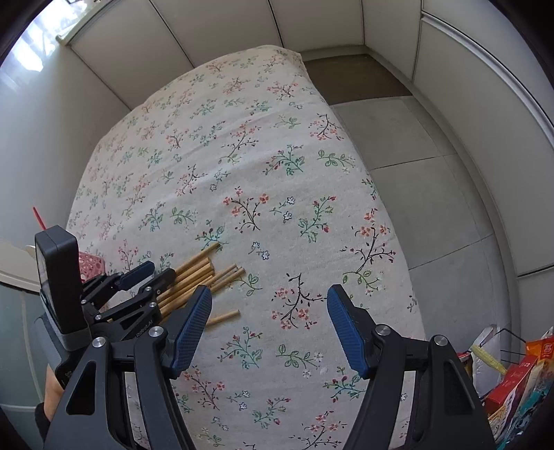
point (x=172, y=361) camera range: 6.1 centimetres
point (x=231, y=412) distance from viewpoint: 17.5 centimetres
distance from camera to point (x=366, y=262): 18.9 centimetres
farther from lens, point (x=416, y=204) or point (x=326, y=232): point (x=416, y=204)
estimated depth of point (x=318, y=272): 20.0 centimetres
point (x=333, y=190) depth from viewpoint: 21.7 centimetres
